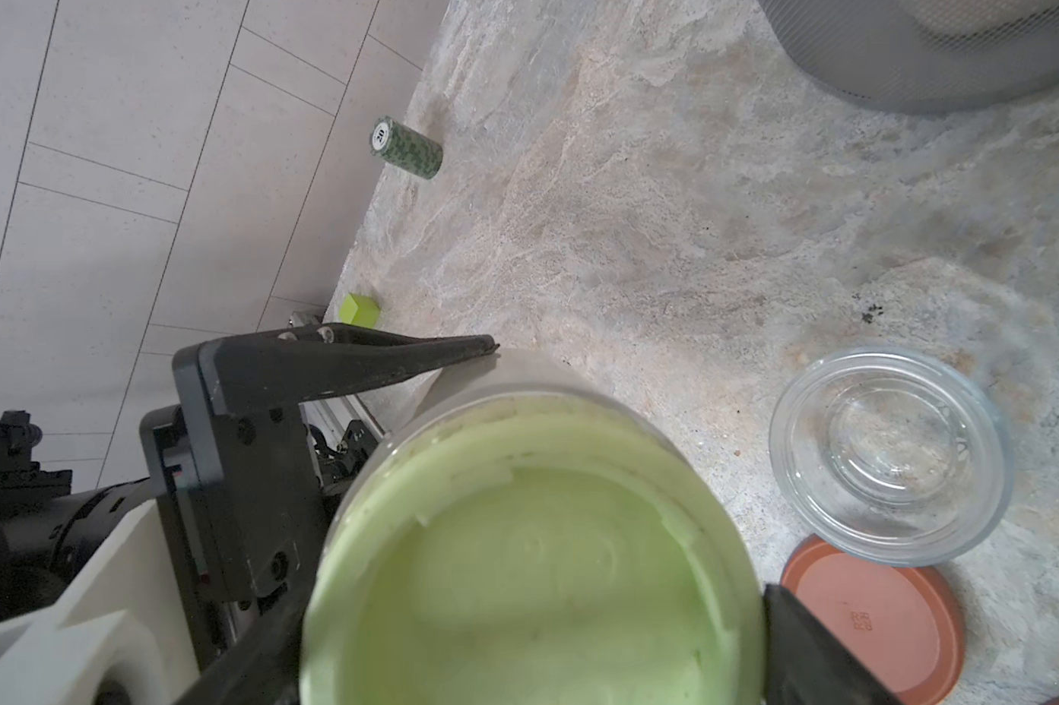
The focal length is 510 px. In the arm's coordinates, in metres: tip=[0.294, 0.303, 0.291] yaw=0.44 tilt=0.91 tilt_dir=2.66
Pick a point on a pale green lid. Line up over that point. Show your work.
Pale green lid: pixel (529, 583)
Spot straight below the gripper: (541, 605)
Error right in the image ≈ 0.000 m
Error up in the image ≈ 0.004 m
Image right, in the arm's axes = (cos(yaw), sin(yaw)) = (cos(0.44), sin(0.44)) = (0.905, 0.426)
Image up, in the arm's axes = (-sin(yaw), cos(yaw)) = (-0.426, 0.905)
Move = error right × image right + error up × image up = 0.000 × (0.905, 0.426) + 0.004 × (-0.426, 0.905) = (-0.002, 0.004) m
New position = tip + move = (0.294, 0.303) + (-0.002, 0.004) = (0.292, 0.307) m
Length of the move = √((-0.002)² + 0.004²) = 0.004 m
Already lined up (within 0.02 m)? 0.004 < 0.02, so yes
